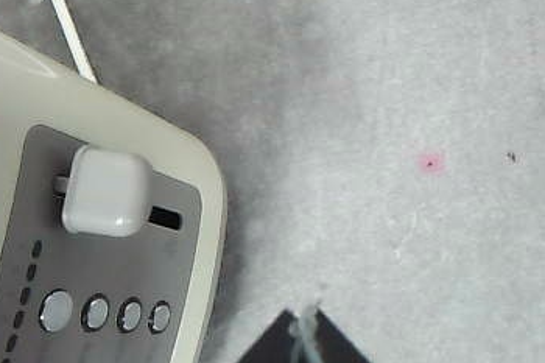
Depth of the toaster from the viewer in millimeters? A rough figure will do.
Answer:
Roughly 218 millimetres
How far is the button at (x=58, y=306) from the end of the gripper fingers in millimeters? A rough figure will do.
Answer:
Roughly 136 millimetres
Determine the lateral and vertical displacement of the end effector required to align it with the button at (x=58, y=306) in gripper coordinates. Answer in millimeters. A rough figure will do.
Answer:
86 millimetres to the left; 51 millimetres down
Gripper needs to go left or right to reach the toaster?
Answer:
Left
